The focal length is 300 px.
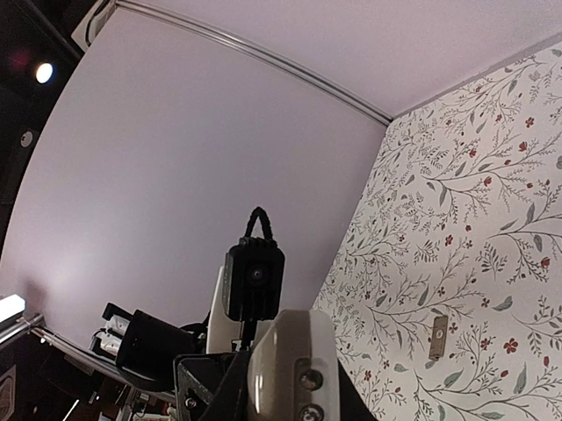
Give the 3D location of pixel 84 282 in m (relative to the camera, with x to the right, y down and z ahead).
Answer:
(-0.555, 0.206, 0.699)

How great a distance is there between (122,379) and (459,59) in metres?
1.155

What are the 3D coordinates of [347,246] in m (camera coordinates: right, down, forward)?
(0.162, 0.092, 0.737)

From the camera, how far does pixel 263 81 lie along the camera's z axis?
0.800 meters

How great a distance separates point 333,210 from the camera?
82.9 cm

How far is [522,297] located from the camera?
0.238 meters

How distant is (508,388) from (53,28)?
9.507 ft

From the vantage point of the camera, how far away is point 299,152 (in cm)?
81.6

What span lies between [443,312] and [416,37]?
0.500 meters

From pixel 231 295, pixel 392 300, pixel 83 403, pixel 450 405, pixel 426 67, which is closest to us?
pixel 231 295

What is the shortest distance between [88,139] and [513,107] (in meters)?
0.961

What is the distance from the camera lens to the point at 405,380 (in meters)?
0.343

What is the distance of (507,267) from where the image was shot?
27.4cm

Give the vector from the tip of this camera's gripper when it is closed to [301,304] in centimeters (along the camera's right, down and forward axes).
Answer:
(5.2, 21.4, 71.8)

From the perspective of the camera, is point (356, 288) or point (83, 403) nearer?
point (356, 288)

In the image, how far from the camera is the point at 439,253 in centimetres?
40.6

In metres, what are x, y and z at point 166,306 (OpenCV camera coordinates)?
(-0.315, 0.263, 0.744)

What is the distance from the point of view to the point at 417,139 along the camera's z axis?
24.13 inches

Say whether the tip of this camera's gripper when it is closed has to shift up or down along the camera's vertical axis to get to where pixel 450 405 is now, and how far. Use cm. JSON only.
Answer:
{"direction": "down", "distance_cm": 17.0}

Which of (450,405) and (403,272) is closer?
(450,405)

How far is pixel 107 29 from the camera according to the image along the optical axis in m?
0.703

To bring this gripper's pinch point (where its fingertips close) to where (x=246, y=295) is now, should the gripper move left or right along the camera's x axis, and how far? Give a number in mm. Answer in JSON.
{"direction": "left", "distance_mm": 25}

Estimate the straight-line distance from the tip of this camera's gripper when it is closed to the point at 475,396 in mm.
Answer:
287

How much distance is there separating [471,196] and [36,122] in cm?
306.9

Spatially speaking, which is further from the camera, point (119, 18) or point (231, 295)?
point (119, 18)

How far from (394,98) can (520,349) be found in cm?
68.7

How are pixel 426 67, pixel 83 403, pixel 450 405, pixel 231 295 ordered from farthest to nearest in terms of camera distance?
pixel 83 403, pixel 426 67, pixel 450 405, pixel 231 295
